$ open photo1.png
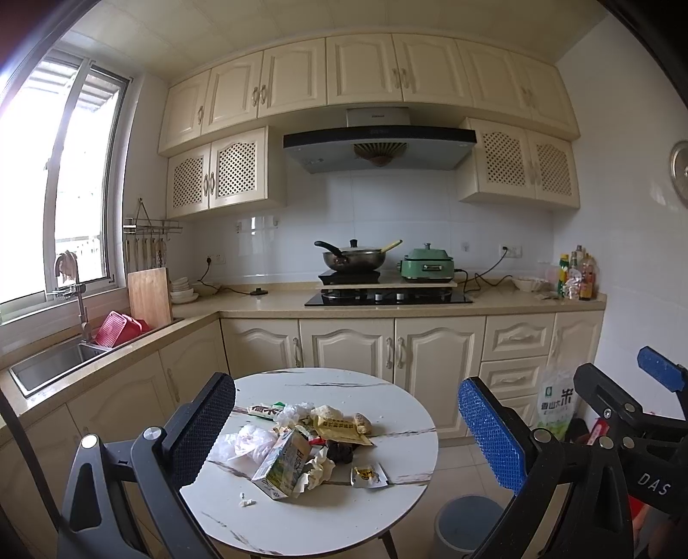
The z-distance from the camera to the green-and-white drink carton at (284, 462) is 35.2 cm.
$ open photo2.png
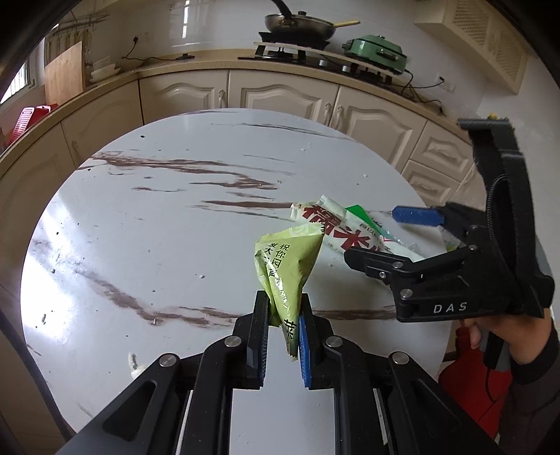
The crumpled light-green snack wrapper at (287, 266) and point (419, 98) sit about 144.7 cm from each other.
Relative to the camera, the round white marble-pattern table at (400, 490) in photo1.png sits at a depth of 33.3 cm.
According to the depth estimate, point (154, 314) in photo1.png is 105.4 cm from the camera.
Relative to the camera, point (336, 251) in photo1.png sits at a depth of 120.6 cm.
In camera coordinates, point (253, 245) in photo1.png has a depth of 174.4 cm.
